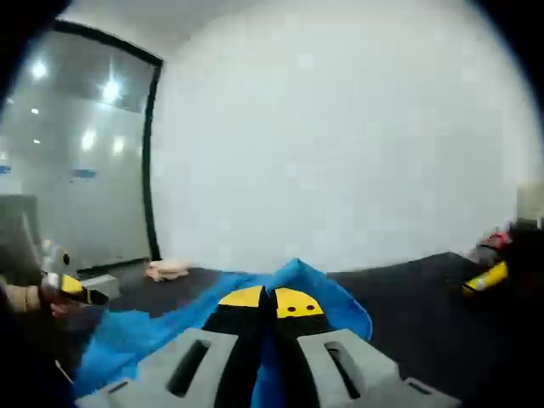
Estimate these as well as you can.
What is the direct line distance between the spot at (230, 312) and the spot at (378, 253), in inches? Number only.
21.7

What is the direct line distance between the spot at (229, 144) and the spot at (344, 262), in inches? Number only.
23.9

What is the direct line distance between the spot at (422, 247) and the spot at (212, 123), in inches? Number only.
37.3

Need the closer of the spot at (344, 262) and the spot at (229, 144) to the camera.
spot at (344, 262)

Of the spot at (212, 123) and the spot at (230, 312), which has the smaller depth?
spot at (230, 312)

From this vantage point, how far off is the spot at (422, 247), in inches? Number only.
16.2

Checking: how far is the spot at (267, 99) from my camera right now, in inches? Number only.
24.2

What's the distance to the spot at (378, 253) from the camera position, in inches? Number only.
18.8

